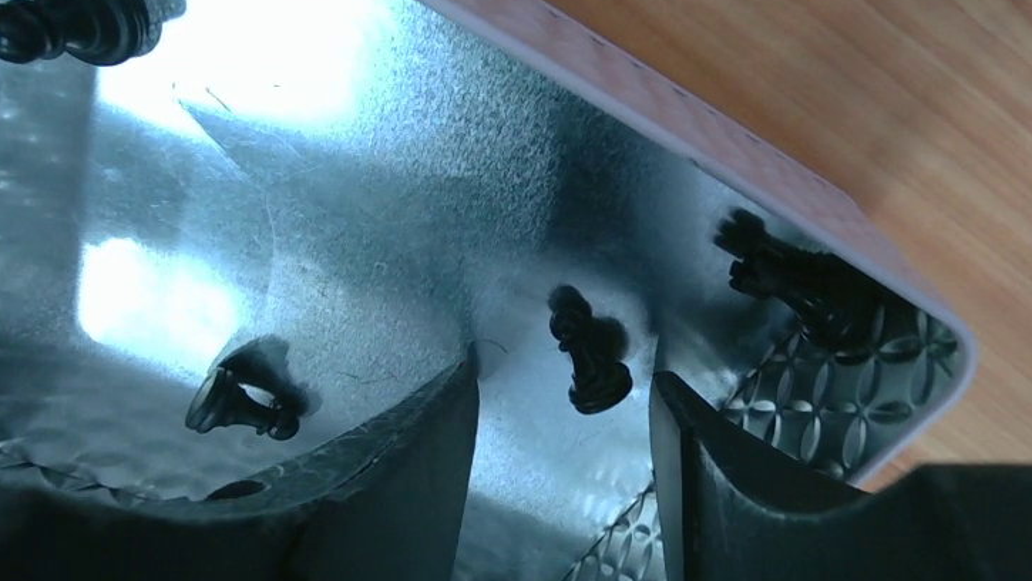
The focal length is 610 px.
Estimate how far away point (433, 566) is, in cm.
10.8
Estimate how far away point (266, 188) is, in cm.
12.6
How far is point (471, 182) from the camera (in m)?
0.127
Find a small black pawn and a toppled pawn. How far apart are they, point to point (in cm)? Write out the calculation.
Small black pawn: at (224, 407), depth ≈ 14.8 cm
Toppled pawn: at (601, 388), depth ≈ 14.4 cm
Offset across the image ≈ 9.2 cm
Depth offset = 14.8 - 14.4 = 0.4 cm
Straight-line distance = √(offset across the image² + depth offset²) = √(9.2² + 0.4²) = 9.2 cm
